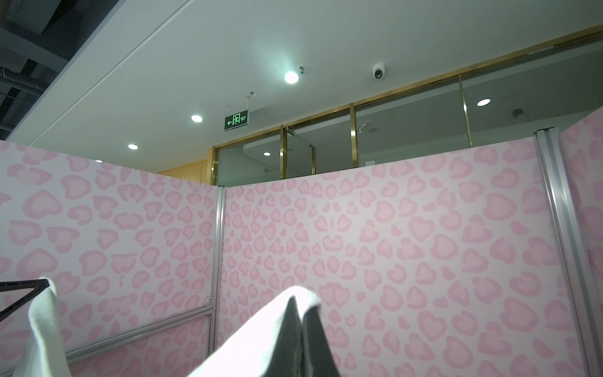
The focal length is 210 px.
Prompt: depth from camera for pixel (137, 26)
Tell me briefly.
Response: Maybe 152 cm.

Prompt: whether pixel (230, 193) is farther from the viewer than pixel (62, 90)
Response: No.

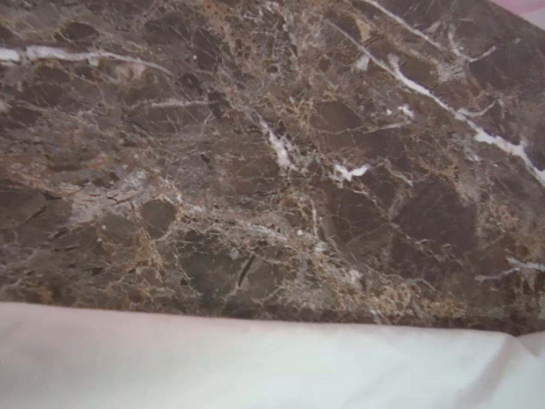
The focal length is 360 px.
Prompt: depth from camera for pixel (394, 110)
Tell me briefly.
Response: Maybe 26 cm.

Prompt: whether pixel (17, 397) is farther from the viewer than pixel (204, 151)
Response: No.

